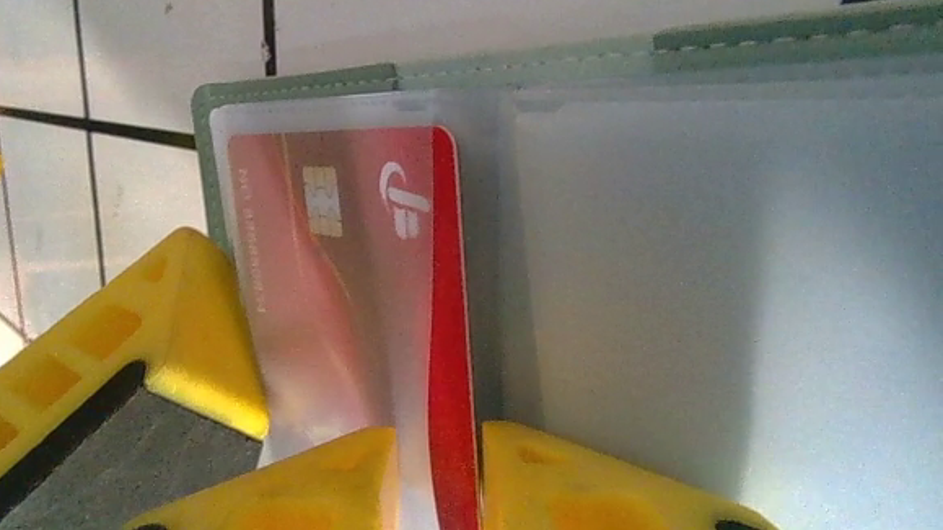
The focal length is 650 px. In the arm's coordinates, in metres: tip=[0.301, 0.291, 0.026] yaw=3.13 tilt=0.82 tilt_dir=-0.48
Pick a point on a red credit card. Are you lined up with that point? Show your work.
Red credit card: at (347, 245)
Going straight down, the gripper lands at: (435, 458)
Offset right in the image ≈ -0.014 m
Offset up in the image ≈ 0.031 m
Image right, in the arm's axes = (cos(yaw), sin(yaw)) = (cos(3.13), sin(3.13)) = (-1.000, 0.012)
Image up, in the arm's axes = (-sin(yaw), cos(yaw)) = (-0.012, -1.000)
Move = offset right * image right + offset up * image up = -0.014 * (-1.000, 0.012) + 0.031 * (-0.012, -1.000) = (0.014, -0.031) m
Target = tip + move = (0.301, 0.291) + (0.014, -0.031) = (0.315, 0.260) m
Distance to move = sqrt(0.014^2 + (-0.031)^2) = 0.034 m
Lined up (within 0.02 m)? 0.034 >= 0.02, so no
